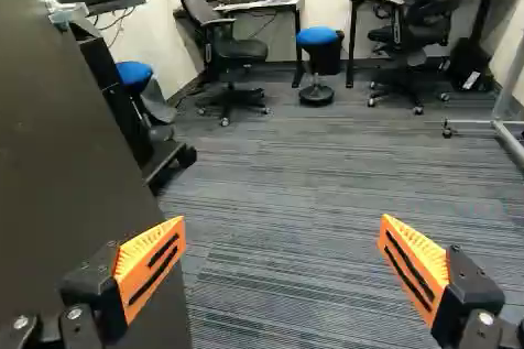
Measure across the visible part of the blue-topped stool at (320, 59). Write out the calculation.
Actual size ≈ 60.5 cm
Edge pixels: (320, 26), (320, 105)
Size in the image = 105 − 26 = 79 px
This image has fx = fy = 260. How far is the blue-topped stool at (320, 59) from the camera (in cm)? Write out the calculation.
Depth = focal length × actual size / size in the image = 260 × 60.5 / 79 = 199.1 cm
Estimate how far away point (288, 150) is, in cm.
180.8
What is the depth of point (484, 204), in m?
1.278
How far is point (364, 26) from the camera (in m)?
2.720
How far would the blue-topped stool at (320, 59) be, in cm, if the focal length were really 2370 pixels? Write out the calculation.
Depth = focal length × actual size / size in the image = 2370 × 60.5 / 79 = 1815.0 cm
